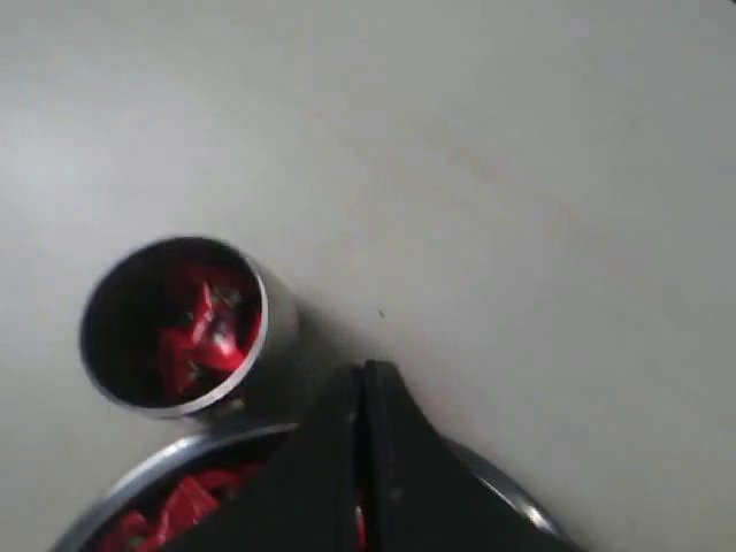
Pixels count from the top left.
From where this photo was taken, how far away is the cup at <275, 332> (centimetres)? 20.4 cm.
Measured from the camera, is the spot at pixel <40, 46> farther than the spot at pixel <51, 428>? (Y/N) Y.
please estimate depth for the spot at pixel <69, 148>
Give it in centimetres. 30.9 cm.
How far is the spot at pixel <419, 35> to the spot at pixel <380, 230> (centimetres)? 11.8 cm.
